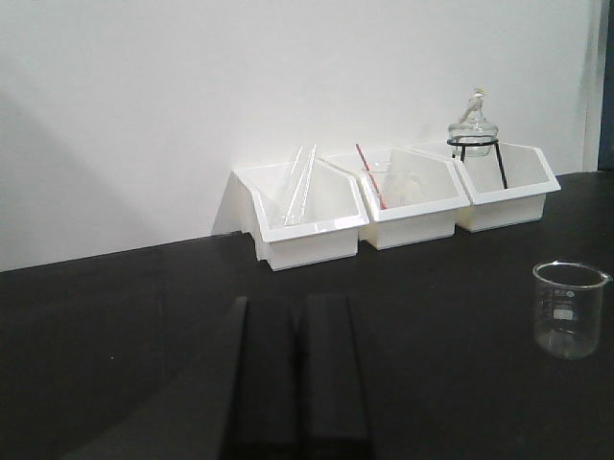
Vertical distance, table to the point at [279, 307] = 0.21 m.
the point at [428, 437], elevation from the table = 0.21 m.
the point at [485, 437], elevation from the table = 0.00 m.
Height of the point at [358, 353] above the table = 0.21 m.
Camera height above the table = 0.27 m.
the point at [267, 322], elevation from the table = 0.21 m.
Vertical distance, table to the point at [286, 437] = 0.21 m.
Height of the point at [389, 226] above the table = 0.04 m.
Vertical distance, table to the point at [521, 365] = 0.00 m.
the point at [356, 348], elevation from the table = 0.21 m.
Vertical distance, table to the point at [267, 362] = 0.21 m.
